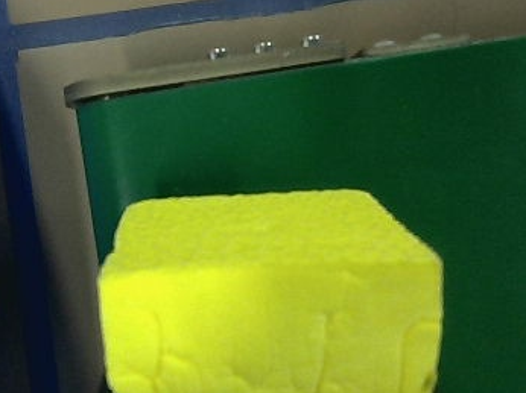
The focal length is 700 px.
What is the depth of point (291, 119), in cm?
20.6
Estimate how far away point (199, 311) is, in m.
0.13
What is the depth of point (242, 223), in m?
0.15
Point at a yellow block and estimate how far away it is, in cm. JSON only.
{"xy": [271, 322], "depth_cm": 12.7}
